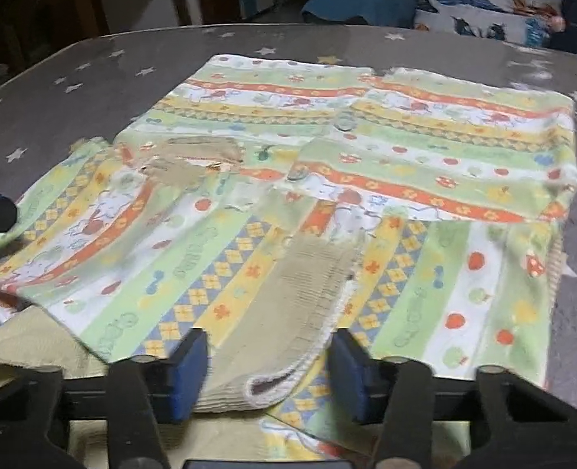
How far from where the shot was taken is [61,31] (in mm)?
2733

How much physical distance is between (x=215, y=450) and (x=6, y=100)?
22.66 inches

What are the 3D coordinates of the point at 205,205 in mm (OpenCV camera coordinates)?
(-43, -15, 223)

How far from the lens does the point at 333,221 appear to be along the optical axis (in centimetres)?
21.3

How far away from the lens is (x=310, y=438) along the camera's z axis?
0.133m

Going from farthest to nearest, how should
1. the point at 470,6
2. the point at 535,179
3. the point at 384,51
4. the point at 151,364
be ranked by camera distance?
the point at 470,6 → the point at 384,51 → the point at 535,179 → the point at 151,364

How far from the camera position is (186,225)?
0.695 ft

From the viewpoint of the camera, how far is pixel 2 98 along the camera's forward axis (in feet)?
1.665

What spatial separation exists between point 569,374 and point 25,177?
0.377 metres

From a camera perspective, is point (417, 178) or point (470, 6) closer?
point (417, 178)

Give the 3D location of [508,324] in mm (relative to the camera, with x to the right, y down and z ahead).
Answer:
(86, 35, 153)

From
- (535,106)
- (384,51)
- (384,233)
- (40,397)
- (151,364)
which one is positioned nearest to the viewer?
(40,397)

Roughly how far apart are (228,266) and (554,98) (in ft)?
0.909

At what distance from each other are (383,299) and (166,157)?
18.1 centimetres

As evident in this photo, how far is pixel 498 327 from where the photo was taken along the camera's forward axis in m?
0.154

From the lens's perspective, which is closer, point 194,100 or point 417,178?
point 417,178

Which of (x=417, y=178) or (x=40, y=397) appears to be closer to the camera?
(x=40, y=397)

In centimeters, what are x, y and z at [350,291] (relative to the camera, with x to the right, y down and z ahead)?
(2.6, 2.4, 18.2)

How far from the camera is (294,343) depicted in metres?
0.163

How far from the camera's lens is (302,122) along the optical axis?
12.39 inches

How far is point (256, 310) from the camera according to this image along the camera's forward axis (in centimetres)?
17.7

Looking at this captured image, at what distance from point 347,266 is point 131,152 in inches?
7.34

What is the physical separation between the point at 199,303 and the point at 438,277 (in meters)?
0.102
